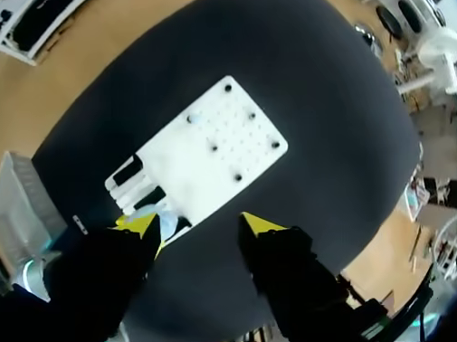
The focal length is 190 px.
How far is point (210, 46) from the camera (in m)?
0.329
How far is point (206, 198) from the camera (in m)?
0.307
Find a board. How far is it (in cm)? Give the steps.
Pixel: (201, 153)
Endpoints: (163, 127), (227, 201)
Apparent size = √((227 − 163)² + (201 − 127)²) = 98 px
Actual size ≈ 16.3 cm
Distance from the camera = focal length × actual size / apparent size = 190 × 16.3 / 98 = 31.6 cm
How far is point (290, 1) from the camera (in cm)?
32.7
